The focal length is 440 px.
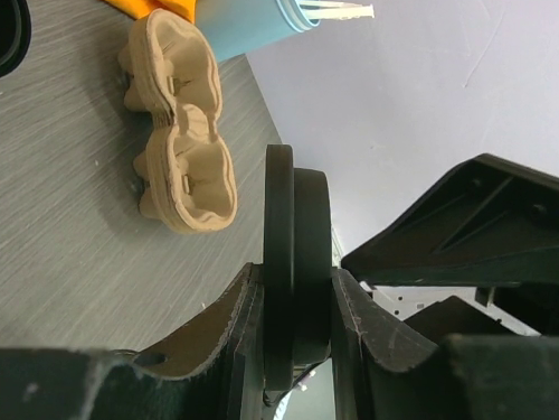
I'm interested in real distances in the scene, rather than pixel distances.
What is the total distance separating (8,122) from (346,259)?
11.58 inches

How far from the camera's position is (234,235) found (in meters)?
0.584

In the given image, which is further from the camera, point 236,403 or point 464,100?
point 464,100

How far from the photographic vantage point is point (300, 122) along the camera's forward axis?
0.799 meters

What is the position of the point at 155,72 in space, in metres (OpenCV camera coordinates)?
(-0.110, -0.123, 0.401)

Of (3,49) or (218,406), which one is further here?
(3,49)

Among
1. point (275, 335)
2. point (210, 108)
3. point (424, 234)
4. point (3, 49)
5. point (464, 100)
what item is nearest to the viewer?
point (275, 335)

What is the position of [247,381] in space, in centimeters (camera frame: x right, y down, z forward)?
(-0.7, 3.6, 9.1)

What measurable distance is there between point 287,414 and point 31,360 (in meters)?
0.645

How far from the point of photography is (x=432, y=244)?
0.173m

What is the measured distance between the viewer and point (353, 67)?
71.4 cm

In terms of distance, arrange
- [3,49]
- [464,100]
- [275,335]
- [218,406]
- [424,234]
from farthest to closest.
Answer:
[464,100]
[3,49]
[424,234]
[275,335]
[218,406]

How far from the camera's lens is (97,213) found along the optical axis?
0.398 metres

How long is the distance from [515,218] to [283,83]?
0.636 metres

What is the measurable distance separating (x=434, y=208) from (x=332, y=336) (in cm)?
9.2

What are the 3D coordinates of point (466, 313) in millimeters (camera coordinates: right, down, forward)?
(95, 52, 215)

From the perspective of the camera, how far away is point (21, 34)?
277mm

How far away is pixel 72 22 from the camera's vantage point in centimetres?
41.0

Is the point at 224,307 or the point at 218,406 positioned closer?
the point at 218,406

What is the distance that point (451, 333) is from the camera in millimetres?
205

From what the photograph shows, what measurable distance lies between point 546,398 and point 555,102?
758 mm

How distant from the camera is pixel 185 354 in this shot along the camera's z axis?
0.243ft

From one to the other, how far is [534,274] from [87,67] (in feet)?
1.335
